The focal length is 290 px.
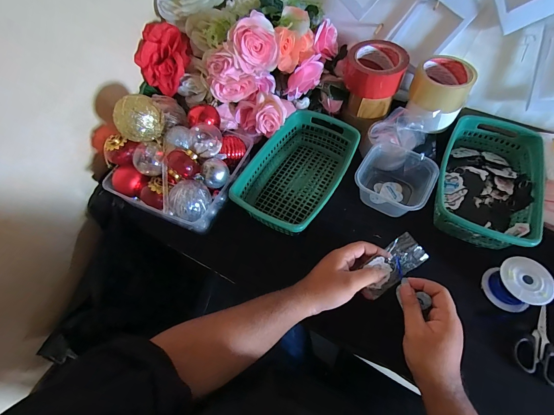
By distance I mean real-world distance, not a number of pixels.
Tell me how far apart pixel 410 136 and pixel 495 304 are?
0.305 m

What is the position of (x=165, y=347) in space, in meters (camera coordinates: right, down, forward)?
(-0.133, 0.167, 0.348)

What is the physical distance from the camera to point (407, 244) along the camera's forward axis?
0.406 m

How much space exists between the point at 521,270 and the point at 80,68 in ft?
2.405

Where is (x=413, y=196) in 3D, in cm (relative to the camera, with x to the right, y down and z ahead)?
(24.6, -2.0, 52.0)

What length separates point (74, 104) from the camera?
475 mm

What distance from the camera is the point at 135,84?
0.552 meters

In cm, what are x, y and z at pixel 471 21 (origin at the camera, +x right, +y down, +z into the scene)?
(32.4, -30.9, 48.3)

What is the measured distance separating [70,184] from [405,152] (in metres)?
0.607

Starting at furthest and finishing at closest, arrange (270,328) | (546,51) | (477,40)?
(477,40) > (546,51) > (270,328)

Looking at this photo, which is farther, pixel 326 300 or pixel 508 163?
pixel 508 163

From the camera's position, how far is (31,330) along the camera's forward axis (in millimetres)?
595

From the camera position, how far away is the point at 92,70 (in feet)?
1.594

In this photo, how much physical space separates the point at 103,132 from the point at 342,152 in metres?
0.452

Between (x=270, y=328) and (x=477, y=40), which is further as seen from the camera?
(x=477, y=40)

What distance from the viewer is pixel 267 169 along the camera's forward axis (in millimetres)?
564

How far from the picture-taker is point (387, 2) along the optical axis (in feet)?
1.669

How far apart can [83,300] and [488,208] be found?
0.790 meters

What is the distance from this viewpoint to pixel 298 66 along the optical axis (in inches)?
20.50

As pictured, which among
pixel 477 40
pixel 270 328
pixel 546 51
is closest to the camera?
pixel 270 328

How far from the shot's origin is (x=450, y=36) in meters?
0.505

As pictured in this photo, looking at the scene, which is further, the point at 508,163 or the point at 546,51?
the point at 508,163

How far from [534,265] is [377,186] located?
25.3 centimetres
